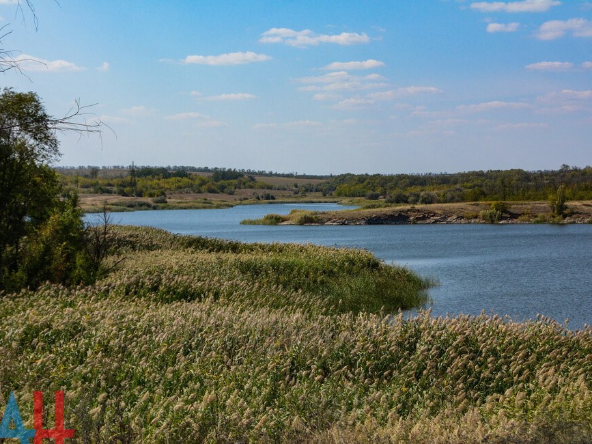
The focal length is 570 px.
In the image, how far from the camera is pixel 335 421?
6.69m

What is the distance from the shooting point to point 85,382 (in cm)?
785

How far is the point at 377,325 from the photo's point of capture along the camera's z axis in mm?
10872

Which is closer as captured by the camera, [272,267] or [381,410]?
[381,410]

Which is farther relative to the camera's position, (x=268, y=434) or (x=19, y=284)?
(x=19, y=284)

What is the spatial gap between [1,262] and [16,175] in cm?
286

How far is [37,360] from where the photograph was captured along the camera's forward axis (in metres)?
8.37

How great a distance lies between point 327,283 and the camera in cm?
2192

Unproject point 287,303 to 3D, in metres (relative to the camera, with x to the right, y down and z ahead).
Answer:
(-0.27, 2.46, 17.26)

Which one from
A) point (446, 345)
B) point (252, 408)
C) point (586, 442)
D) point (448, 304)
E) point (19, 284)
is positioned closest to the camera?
point (586, 442)

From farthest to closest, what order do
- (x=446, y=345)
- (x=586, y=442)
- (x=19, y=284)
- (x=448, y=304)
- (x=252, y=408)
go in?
1. (x=448, y=304)
2. (x=19, y=284)
3. (x=446, y=345)
4. (x=252, y=408)
5. (x=586, y=442)

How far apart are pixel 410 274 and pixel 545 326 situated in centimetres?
1437

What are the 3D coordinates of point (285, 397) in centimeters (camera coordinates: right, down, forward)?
(-14, 226, 740)

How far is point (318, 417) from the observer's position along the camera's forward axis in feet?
21.6

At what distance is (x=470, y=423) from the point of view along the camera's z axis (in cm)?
618

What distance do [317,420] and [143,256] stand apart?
62.3 feet

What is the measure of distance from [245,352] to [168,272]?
354 inches

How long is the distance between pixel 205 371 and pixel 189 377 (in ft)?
0.77

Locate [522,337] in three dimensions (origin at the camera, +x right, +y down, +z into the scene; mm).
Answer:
(4198, 2139, 10702)

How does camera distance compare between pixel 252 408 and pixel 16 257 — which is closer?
pixel 252 408

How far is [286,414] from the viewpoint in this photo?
6.79 m

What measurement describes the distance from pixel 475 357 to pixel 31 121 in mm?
7838

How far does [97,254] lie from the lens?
64.7ft
